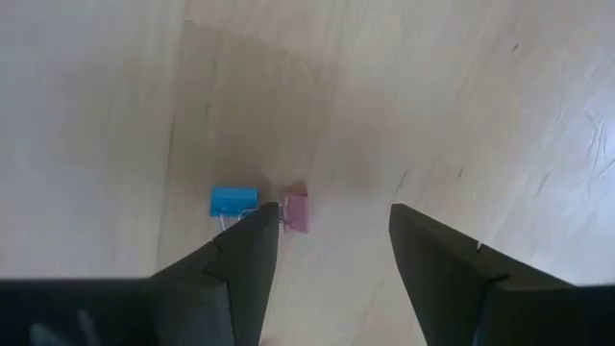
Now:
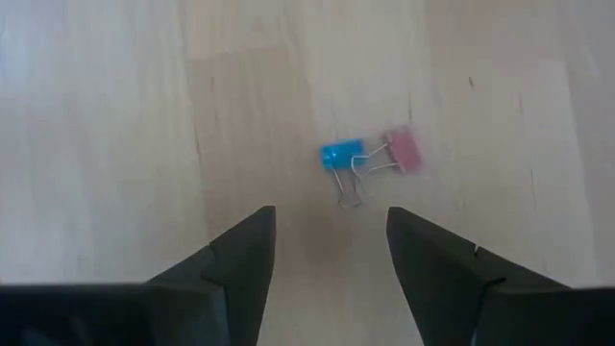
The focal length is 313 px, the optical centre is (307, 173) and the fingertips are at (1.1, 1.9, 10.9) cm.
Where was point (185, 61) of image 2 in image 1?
[184, 22]
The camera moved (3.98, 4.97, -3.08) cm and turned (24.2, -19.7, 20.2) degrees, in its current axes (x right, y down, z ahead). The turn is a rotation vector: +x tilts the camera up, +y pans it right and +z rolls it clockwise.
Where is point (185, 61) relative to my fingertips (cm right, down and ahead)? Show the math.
Match in image 1: (184, 22)
Lens distortion: small
Corrected for the turn = (184, 22) rotated by (-24.2, 19.7, -20.2) degrees = (286, 194)
Shift in y = 194 - 61 = 133 px
Pixels from centre = 194 - 173 = 21 px
Depth = (focal length * move down - pixels from centre * move ahead) / shift = (313 * 4.97 - 21 * (-3.08)) / 133 = (1555.61 - (-64.68)) / 133 = 1620.29 / 133 = 12.2 cm
Right of the camera = (x - centre x) * depth / focal length = (185 - 307) * 12.2 / 313 = -4.8 cm
Down from the camera = (y - centre y) * depth / focal length = (61 - 173) * 12.2 / 313 = -4.4 cm
Offset = (right, down, depth) - fingertips = (-4.8, -4.4, 12.2) - (1.1, 1.9, 10.9) = (-5.9, -6.3, 1.3) cm
Between the fingers? no
